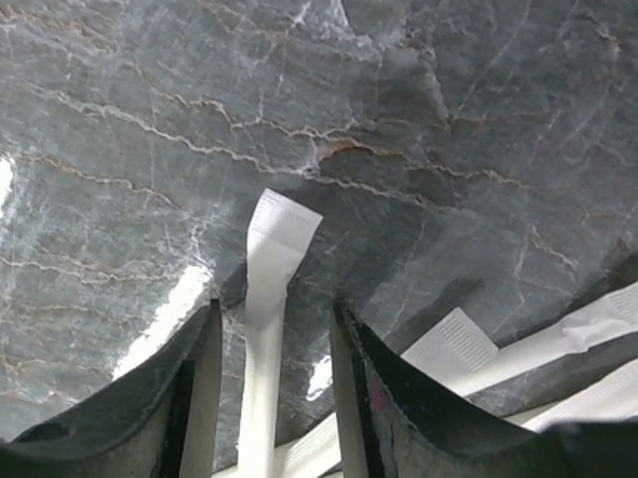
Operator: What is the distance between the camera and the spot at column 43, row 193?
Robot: 14 centimeters
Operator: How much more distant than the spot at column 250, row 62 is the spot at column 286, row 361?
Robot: 5 centimeters
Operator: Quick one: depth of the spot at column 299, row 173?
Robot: 13 centimeters
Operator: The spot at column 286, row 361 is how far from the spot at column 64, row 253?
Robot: 7 centimeters
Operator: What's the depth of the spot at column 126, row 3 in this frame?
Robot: 11 centimeters
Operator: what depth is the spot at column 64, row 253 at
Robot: 15 centimeters
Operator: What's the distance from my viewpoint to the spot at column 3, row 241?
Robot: 15 centimeters
